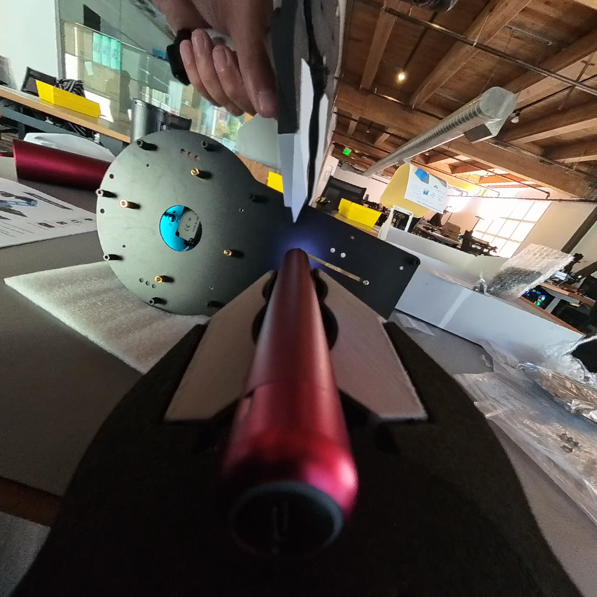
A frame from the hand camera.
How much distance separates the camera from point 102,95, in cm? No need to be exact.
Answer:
381
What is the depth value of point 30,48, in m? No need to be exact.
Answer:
3.61
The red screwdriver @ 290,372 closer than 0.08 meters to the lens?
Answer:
Yes.
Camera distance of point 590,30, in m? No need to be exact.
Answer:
2.95
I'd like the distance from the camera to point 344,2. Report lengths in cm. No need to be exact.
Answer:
376
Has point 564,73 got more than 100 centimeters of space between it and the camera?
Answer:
Yes.
